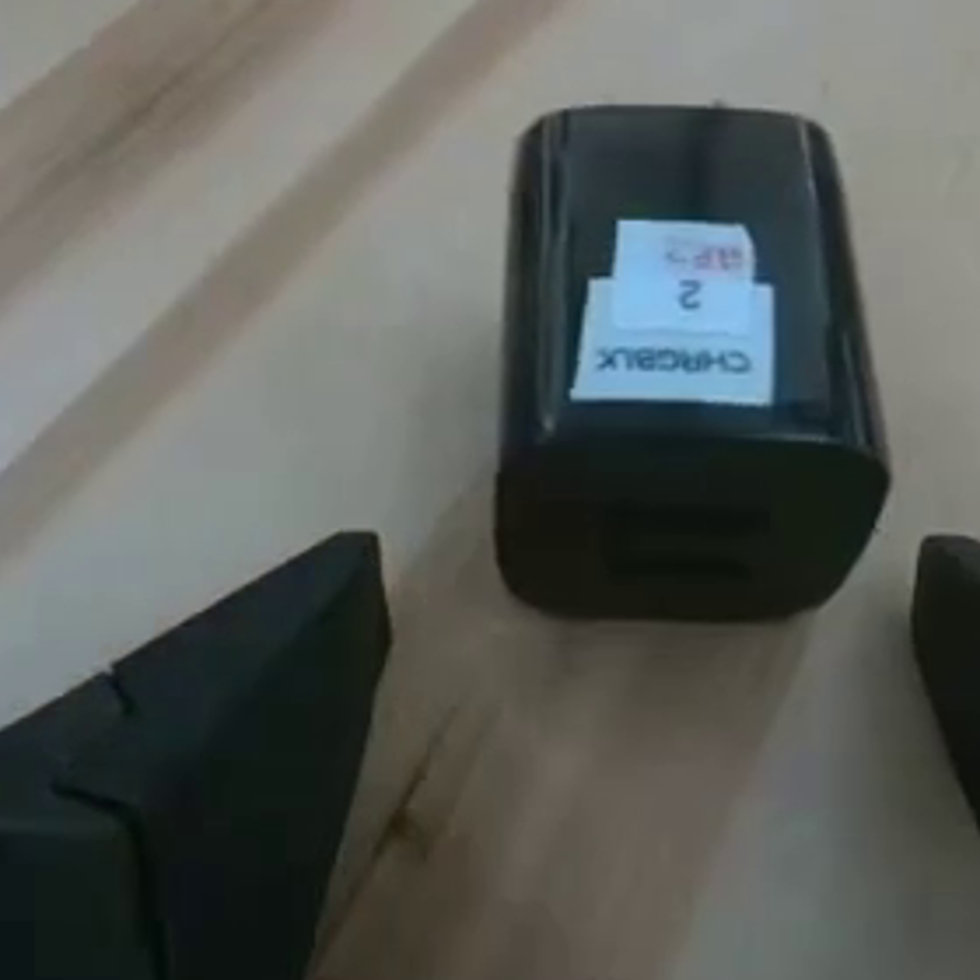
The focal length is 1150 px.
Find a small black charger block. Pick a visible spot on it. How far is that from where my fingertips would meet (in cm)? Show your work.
Where the fingertips would meet: at (657, 578), depth ≈ 10.9 cm
Small black charger block: at (691, 484), depth ≈ 9.1 cm
Ahead = object depth − fingertip depth = 9.1 − 10.9 = -1.8 cm
Right of the fingertips ≈ 0.1 cm
Down from the fingertips ≈ -1.1 cm
Distance = √(ahead² + right² + down²) = √((-1.8)² + 0.1² + (-1.1)²) = 2.1 cm
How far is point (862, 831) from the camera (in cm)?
10.1
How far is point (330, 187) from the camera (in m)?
0.146
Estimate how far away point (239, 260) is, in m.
0.139
